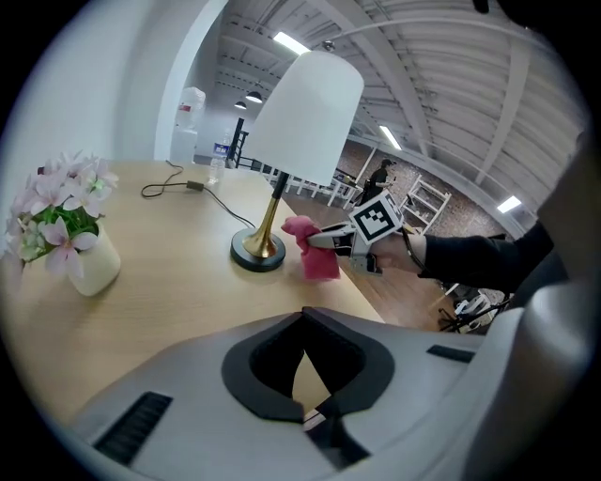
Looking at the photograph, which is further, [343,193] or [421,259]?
[343,193]

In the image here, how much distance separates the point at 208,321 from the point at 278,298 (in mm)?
131

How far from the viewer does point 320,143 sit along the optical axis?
169 mm

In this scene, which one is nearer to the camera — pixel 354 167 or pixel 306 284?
pixel 306 284

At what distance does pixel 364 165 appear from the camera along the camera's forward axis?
4350mm

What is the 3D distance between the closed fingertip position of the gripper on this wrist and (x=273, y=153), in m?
0.179

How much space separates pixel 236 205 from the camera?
466mm

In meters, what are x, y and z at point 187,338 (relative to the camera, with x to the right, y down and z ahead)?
(-0.159, 0.140, 0.140)

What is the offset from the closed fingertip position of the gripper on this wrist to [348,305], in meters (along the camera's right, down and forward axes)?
(0.106, 0.109, 0.202)

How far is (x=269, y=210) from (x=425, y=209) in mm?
4561

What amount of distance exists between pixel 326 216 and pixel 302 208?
570mm

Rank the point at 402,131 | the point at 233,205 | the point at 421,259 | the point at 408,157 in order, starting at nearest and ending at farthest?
the point at 421,259 → the point at 233,205 → the point at 402,131 → the point at 408,157

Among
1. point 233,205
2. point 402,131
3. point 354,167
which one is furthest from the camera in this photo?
point 354,167

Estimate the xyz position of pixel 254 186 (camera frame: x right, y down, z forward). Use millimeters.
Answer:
(-238, -266, 677)

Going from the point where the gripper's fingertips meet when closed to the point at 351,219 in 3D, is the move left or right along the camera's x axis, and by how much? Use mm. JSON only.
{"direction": "right", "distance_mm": 78}

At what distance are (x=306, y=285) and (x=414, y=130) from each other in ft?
14.267

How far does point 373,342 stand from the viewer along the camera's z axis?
0.057m

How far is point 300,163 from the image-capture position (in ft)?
0.566

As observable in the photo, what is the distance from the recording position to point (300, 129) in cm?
15.5

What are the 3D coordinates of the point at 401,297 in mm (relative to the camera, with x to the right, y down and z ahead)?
(1564, 923, 1853)

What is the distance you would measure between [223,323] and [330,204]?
151.17 inches

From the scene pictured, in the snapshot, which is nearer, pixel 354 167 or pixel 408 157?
pixel 408 157

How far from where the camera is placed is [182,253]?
0.780ft

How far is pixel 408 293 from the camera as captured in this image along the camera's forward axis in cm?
200.5

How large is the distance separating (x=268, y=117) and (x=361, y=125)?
544.9 centimetres

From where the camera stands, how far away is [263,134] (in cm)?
16.3

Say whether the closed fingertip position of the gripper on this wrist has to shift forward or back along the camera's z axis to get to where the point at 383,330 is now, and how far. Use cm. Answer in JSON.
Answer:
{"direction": "back", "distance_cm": 4.4}
